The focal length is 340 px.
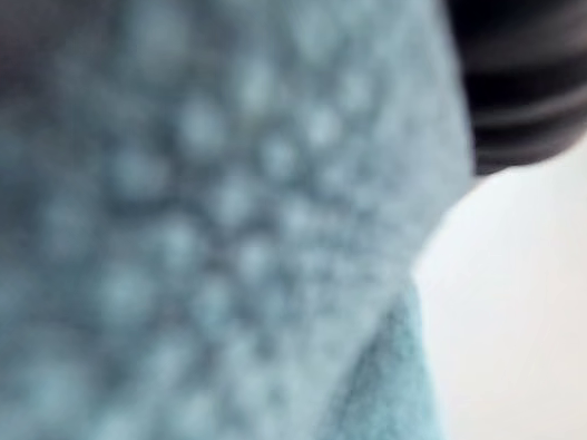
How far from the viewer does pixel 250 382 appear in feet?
0.135

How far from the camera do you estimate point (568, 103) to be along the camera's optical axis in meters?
0.064

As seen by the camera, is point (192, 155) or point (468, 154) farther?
point (468, 154)

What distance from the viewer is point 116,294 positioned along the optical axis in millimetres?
34

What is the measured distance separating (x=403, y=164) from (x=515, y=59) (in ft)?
0.078

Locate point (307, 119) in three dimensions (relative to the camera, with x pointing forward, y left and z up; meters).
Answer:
(0.043, -0.002, 0.013)

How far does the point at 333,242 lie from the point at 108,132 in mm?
31

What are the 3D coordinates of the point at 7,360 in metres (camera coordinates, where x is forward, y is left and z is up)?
(0.030, 0.026, -0.013)

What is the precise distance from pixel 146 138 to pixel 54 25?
21 mm

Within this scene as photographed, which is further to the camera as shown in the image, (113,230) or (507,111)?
(507,111)

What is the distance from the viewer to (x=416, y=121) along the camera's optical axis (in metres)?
0.054

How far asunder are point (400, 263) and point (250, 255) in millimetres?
30

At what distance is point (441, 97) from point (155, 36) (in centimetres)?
4.1

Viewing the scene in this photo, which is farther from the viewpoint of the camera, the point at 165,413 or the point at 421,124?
the point at 421,124

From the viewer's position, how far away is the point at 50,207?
3.3 cm

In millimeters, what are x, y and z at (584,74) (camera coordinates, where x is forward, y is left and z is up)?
(57, -48, 24)

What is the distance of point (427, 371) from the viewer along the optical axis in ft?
0.198

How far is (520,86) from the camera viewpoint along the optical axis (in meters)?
0.061

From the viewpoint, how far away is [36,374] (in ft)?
0.100

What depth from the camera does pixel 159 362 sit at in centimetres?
3.4
